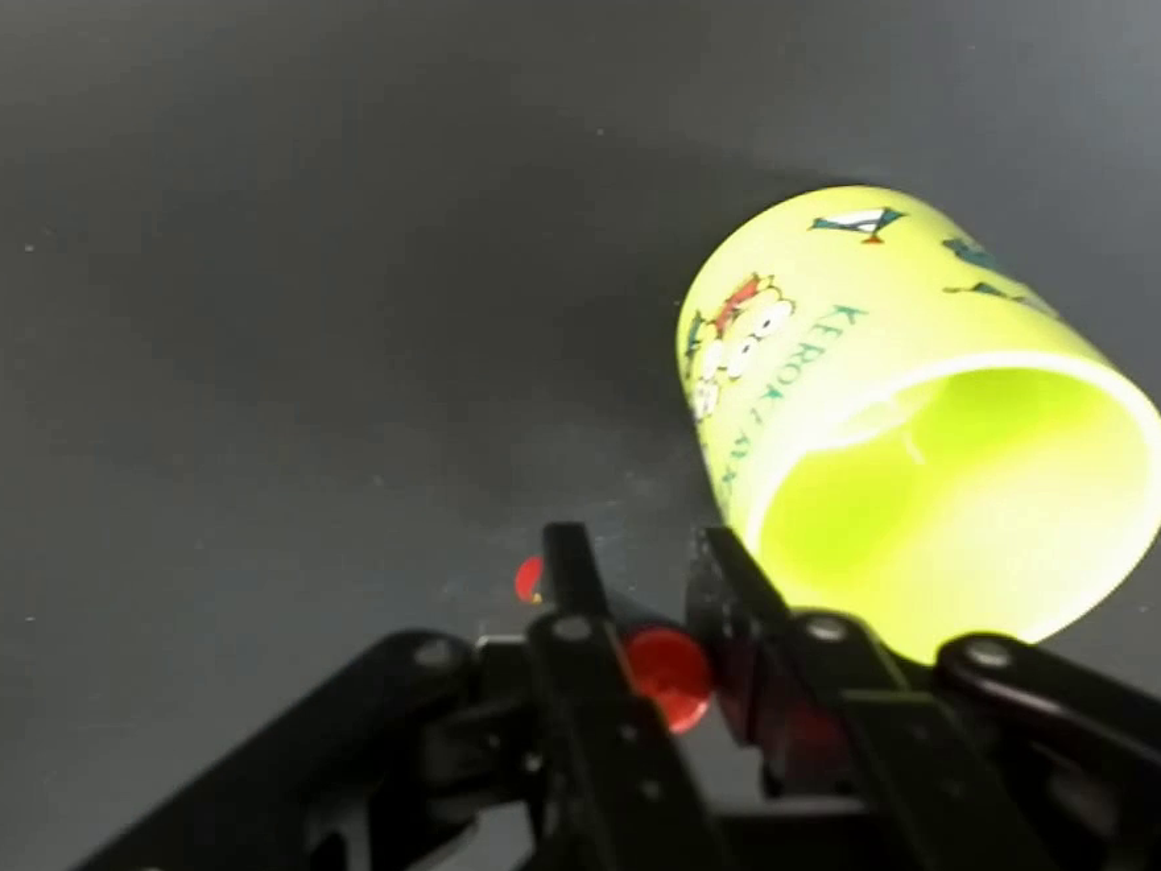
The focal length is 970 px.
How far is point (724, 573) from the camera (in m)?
0.150
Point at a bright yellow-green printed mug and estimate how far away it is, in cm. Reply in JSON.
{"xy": [839, 310], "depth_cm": 21.4}
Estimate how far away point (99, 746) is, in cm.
40.8
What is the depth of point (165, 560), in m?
0.344
